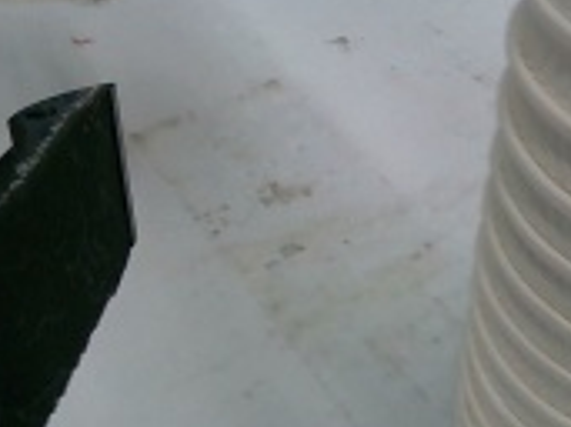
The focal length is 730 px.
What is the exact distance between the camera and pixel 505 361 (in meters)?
0.166

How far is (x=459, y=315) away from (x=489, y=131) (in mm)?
103

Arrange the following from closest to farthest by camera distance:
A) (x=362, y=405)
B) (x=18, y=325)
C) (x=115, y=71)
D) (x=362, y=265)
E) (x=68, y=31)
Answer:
1. (x=18, y=325)
2. (x=362, y=405)
3. (x=362, y=265)
4. (x=115, y=71)
5. (x=68, y=31)

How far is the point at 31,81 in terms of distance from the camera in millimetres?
363

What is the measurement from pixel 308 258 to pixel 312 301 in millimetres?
20

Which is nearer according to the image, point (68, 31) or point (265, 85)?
point (265, 85)

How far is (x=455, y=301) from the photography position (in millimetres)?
252

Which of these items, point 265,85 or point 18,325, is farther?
point 265,85

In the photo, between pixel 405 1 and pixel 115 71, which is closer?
pixel 115 71

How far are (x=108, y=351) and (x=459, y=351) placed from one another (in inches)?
4.54

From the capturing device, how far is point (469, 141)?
0.312 m

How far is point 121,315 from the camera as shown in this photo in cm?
25.9

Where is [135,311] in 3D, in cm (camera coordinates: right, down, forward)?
(-5.1, 3.4, 26.0)

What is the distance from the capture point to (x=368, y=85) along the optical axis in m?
0.345

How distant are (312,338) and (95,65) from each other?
0.658 feet

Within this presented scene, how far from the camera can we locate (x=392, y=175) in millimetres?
300

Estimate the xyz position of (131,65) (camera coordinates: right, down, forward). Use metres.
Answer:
(-0.076, -0.075, 0.369)

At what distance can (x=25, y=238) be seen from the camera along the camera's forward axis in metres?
0.078

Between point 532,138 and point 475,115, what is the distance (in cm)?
20.4

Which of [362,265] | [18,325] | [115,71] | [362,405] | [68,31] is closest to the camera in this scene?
[18,325]

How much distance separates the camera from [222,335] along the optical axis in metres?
0.249

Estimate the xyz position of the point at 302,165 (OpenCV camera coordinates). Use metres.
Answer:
(0.008, -0.021, 0.307)

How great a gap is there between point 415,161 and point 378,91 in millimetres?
52
